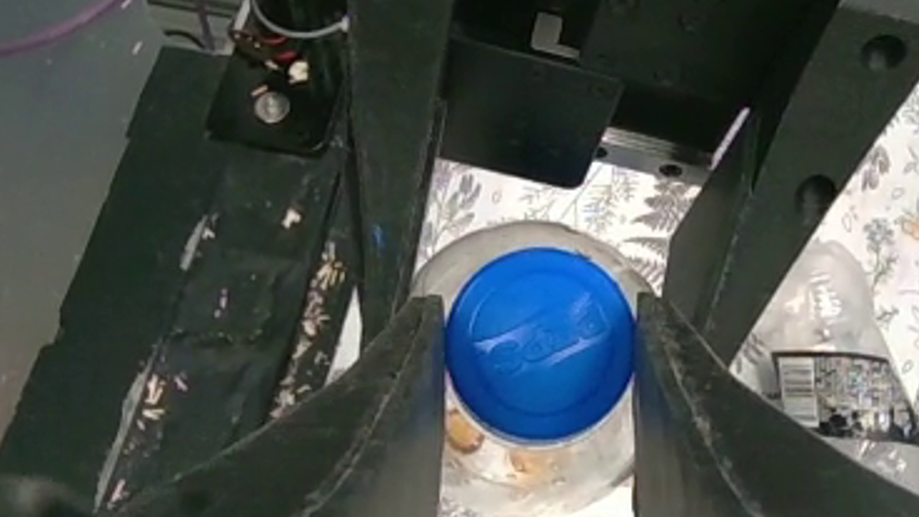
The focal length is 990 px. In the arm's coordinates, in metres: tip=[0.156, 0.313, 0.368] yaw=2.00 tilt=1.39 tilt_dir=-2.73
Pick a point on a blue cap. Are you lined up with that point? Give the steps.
Blue cap: at (538, 325)
Going straight down, the gripper lands at: (543, 319)
Offset right in the image ≈ -0.001 m
Offset up in the image ≈ -0.002 m
Image right, in the arm's axes = (cos(yaw), sin(yaw)) = (cos(2.00), sin(2.00)) = (-0.416, 0.909)
Image up, in the arm's axes = (-sin(yaw), cos(yaw)) = (-0.909, -0.416)
Move = offset right · image right + offset up · image up = -0.001 · (-0.416, 0.909) + (-0.002) · (-0.909, -0.416) = (0.002, 0.000) m
New position = tip + move = (0.156, 0.313) + (0.002, 0.000) = (0.158, 0.313) m
Distance to move = √(0.002² + 0.000²) = 0.002 m
Lined up (within 0.02 m)? 0.002 < 0.02, so yes
